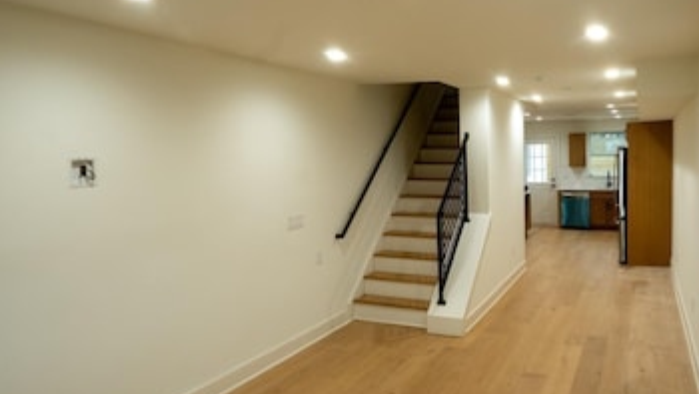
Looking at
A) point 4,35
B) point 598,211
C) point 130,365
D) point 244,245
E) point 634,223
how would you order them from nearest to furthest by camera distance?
point 4,35
point 130,365
point 244,245
point 634,223
point 598,211

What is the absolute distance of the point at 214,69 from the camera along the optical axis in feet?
12.1

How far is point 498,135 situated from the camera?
5585 mm

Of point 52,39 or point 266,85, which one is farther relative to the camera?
point 266,85

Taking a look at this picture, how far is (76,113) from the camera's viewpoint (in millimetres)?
2935

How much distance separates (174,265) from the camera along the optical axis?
3.51 meters

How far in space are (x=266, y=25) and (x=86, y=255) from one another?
1.57m

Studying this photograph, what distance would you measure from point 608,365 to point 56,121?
3.93 metres

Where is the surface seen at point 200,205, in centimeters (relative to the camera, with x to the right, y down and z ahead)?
(-97, 4, 368)

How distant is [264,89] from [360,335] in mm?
2382

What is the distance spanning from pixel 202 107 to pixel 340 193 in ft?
5.87

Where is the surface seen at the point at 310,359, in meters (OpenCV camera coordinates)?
(-0.27, 1.34, 4.36)

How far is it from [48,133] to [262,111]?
61.7 inches

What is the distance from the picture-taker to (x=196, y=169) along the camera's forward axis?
3.63 meters

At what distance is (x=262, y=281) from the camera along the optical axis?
4203 millimetres

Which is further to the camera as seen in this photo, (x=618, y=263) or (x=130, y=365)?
(x=618, y=263)

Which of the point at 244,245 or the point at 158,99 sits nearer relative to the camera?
the point at 158,99

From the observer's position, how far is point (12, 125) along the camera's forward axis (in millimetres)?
2698

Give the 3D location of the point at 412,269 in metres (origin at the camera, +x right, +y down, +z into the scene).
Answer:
(0.70, 0.75, 5.26)

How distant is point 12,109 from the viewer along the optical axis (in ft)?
8.84

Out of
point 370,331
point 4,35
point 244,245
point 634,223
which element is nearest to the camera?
point 4,35

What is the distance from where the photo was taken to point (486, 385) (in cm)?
354

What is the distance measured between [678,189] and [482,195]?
7.63ft
